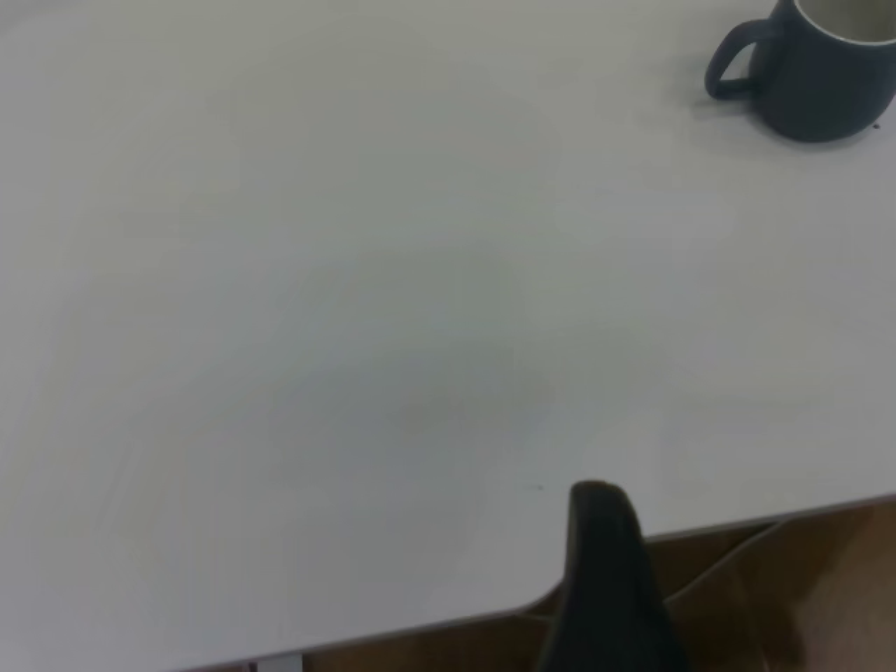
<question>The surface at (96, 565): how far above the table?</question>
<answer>about 0.0 cm</answer>
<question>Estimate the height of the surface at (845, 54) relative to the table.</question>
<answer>about 9.4 cm</answer>
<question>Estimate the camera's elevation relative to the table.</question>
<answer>about 46.7 cm</answer>
